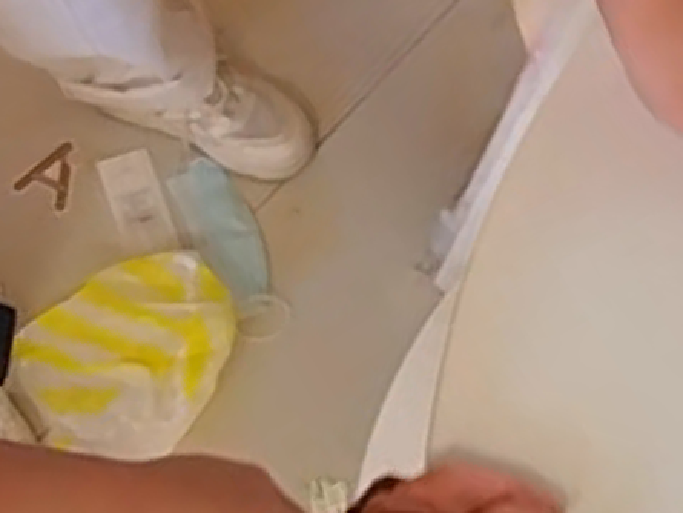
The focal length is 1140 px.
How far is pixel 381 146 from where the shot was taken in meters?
1.20

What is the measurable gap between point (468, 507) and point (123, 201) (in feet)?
2.44

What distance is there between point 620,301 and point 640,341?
2.4cm

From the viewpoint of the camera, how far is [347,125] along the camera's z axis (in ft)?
3.96

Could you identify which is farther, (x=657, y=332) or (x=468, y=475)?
(x=657, y=332)

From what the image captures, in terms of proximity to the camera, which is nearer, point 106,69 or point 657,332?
point 657,332

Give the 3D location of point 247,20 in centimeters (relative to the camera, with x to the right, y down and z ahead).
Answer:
(-10.5, -26.4, 126.9)

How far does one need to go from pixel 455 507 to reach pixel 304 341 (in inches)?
27.19

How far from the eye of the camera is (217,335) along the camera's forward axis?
1.03m

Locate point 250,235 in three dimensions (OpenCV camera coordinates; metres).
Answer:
(-0.092, -0.021, 1.144)

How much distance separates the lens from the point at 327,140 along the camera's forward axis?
1211 millimetres

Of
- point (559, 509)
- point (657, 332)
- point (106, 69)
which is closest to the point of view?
point (559, 509)

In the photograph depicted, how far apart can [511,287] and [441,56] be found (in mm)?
710

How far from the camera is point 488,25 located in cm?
119.6

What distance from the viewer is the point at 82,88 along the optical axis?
107.8cm

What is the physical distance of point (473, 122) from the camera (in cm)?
117.9

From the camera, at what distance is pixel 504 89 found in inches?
46.35

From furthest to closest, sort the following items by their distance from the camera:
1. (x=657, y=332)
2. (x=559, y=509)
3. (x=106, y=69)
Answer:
(x=106, y=69) > (x=657, y=332) > (x=559, y=509)

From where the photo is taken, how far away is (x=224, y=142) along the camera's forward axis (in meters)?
1.12

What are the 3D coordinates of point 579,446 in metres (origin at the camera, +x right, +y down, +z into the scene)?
(0.101, 0.081, 0.501)

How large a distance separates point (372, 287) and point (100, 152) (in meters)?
0.31

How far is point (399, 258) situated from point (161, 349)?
10.47 inches

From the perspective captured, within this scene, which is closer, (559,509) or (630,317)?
(559,509)
